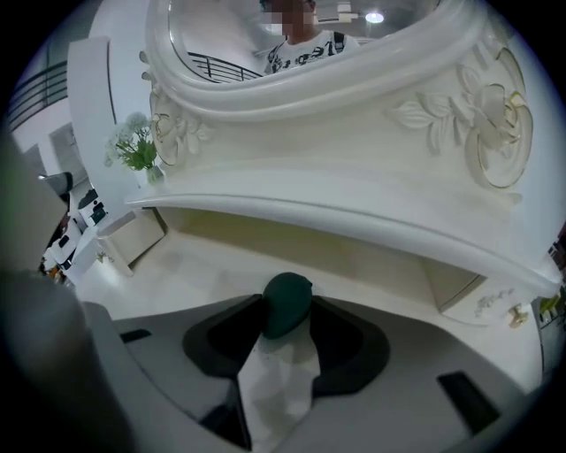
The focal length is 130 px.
> Okay, the surface at x=269, y=235 versus the surface at x=401, y=287: which one's closer to the camera? Tell me briefly.
The surface at x=401, y=287 is closer.
> At what distance from the camera does the surface at x=181, y=307 appear? Tell me briefly.
I'd estimate 0.111 m.
> Measure how far the surface at x=196, y=146 and the surface at x=181, y=307 are from each other. Tell me briefly.
Estimated: 0.251 m.
> Work out how far the surface at x=340, y=270 is from the camera's viewpoint. Tell me briefly.
0.130 m, roughly.
> Do you think the surface at x=196, y=146 or the surface at x=205, y=198 is closer to the camera? Tell me briefly.
The surface at x=205, y=198 is closest.
